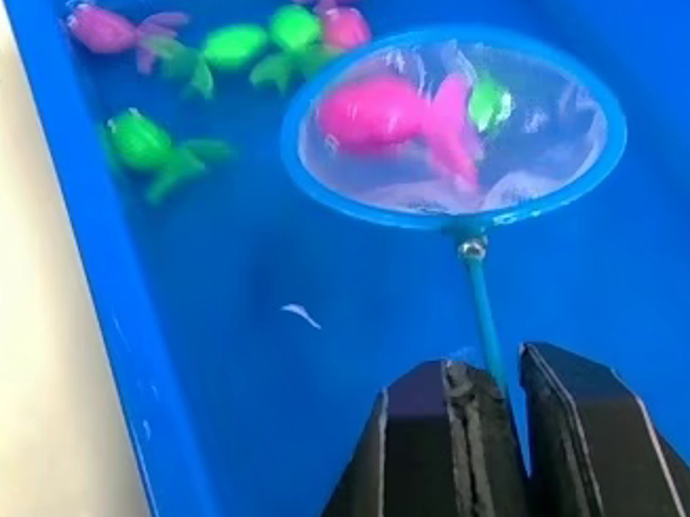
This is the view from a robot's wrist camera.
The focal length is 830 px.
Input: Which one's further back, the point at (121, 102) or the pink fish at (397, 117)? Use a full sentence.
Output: From the camera's viewpoint, the farther of the point at (121, 102) and the pink fish at (397, 117) is the point at (121, 102).
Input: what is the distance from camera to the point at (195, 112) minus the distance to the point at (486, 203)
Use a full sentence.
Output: The depth of the point at (195, 112) exceeds that of the point at (486, 203) by 10.3 cm.
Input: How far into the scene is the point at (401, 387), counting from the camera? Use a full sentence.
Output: As far as I can tell, the point at (401, 387) is 8.0 cm from the camera.
